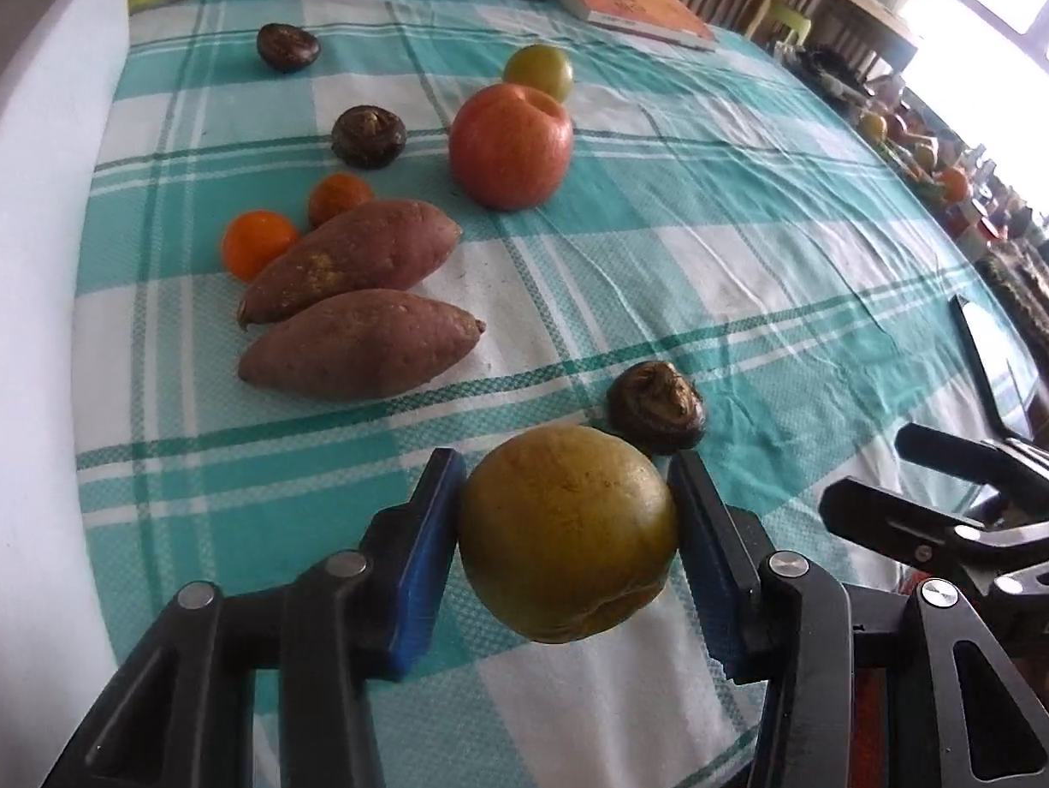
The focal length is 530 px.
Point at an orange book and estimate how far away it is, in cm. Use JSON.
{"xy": [605, 1], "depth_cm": 53.2}
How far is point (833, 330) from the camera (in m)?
0.319
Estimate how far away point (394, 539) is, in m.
0.082
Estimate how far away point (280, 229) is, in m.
0.190
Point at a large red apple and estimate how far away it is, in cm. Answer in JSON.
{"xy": [510, 144], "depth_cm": 24.1}
